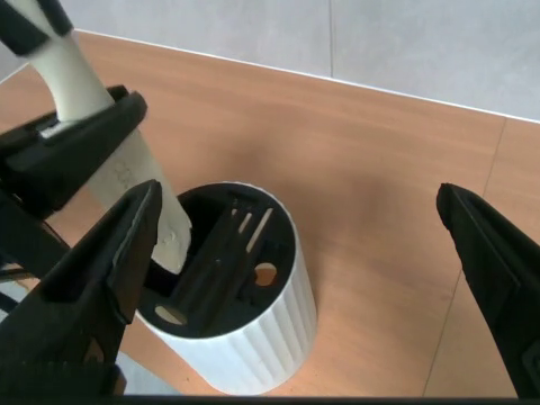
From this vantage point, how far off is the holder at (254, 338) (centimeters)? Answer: 28.2 cm
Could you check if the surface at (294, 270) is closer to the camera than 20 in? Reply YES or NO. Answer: YES
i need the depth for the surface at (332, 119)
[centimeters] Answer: 67.3 cm
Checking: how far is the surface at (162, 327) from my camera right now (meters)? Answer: 0.275 m
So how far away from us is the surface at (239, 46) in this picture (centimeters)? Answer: 80.9 cm
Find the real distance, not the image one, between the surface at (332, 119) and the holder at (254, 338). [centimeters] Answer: 48.3 cm
